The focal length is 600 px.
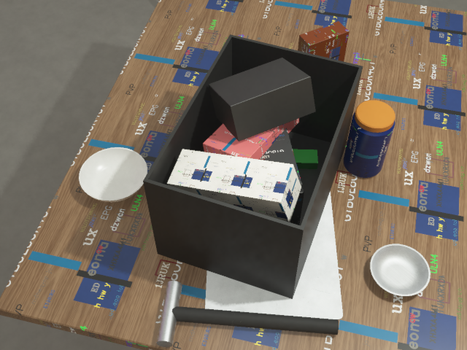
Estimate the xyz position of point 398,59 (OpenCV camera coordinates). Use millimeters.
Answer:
(396, -277, 1448)

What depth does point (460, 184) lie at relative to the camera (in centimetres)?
121.3

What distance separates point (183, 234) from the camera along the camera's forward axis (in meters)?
1.022

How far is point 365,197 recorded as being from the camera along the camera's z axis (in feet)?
3.917

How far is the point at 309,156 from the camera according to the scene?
4.029 feet

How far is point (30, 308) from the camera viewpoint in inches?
41.35

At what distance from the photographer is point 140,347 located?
3.355ft

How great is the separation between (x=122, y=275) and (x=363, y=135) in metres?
0.512

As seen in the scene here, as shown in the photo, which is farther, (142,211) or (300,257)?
(142,211)

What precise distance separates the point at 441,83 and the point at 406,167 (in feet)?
0.912

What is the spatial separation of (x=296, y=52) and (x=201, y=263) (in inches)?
16.82

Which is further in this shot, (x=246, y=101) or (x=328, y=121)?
(x=328, y=121)

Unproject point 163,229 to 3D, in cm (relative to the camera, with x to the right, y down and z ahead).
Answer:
(-11.9, 9.3, 103.4)

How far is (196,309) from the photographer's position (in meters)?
1.021

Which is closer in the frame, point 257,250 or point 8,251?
point 257,250

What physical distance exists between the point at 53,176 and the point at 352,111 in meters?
1.197

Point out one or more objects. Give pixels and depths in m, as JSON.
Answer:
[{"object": "bowl", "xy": [113, 174], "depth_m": 1.228}, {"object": "box", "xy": [262, 98], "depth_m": 1.014}]

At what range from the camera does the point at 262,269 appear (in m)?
1.015
